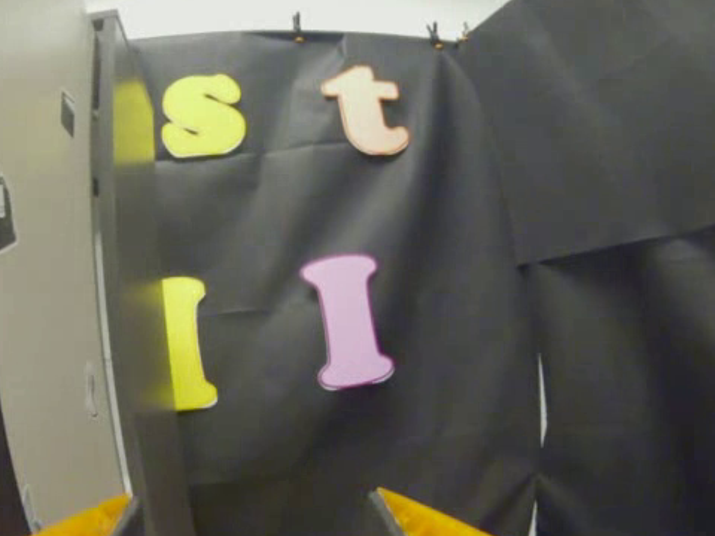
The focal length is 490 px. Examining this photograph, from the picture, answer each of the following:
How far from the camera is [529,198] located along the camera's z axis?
1.059 m

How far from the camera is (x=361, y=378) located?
986mm

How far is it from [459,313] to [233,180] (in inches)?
23.91

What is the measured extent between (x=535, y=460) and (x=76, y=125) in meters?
1.184

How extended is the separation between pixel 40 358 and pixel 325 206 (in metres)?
0.815

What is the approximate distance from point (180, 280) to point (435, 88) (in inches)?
33.28

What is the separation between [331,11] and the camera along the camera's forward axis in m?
1.195

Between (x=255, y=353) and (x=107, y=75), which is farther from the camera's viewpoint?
(x=255, y=353)

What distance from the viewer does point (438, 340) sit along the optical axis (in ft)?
3.409

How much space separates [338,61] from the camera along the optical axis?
1.153 m

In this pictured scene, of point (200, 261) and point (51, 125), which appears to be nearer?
point (51, 125)

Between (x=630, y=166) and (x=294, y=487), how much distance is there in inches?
40.13

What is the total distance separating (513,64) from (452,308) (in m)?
0.694

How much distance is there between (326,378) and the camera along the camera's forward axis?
3.185 feet

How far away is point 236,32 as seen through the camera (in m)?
1.115

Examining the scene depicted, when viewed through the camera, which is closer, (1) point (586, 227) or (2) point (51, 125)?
(2) point (51, 125)

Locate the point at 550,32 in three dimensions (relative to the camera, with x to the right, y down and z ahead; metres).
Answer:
(0.480, -0.617, 0.918)

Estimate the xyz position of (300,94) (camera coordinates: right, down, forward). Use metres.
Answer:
(-0.121, -0.491, 1.113)

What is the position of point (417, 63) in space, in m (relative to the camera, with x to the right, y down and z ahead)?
(0.193, -0.631, 1.196)

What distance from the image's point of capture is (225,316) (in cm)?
95.7

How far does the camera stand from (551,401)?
1.014 m
